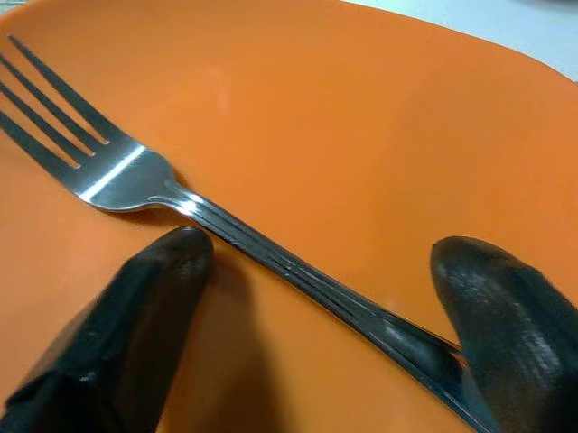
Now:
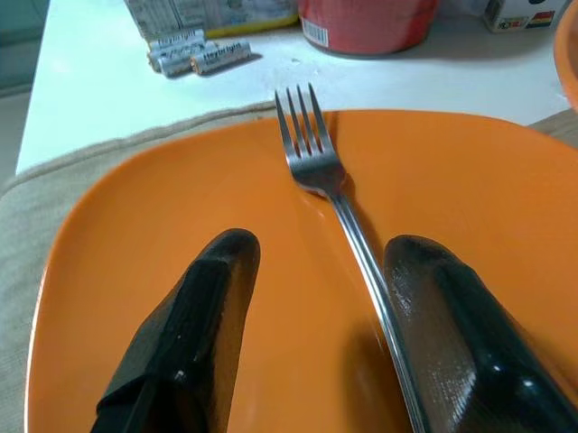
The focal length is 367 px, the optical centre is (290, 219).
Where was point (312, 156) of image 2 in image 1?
moved
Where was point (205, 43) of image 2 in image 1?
out of view
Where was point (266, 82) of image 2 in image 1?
out of view
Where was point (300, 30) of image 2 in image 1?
out of view
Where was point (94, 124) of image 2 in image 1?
out of view
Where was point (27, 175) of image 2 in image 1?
out of view
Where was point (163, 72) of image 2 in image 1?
out of view
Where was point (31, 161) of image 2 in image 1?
out of view
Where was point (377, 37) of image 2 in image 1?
out of view
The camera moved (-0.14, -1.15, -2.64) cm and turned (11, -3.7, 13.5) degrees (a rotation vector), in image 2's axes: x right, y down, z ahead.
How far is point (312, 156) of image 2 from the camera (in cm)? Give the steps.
In image 1: it moved, so can't triangulate
Estimated depth ≈ 18.1 cm
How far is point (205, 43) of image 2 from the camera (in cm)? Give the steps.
In image 1: out of view, so can't triangulate
Estimated depth ≈ 28.3 cm
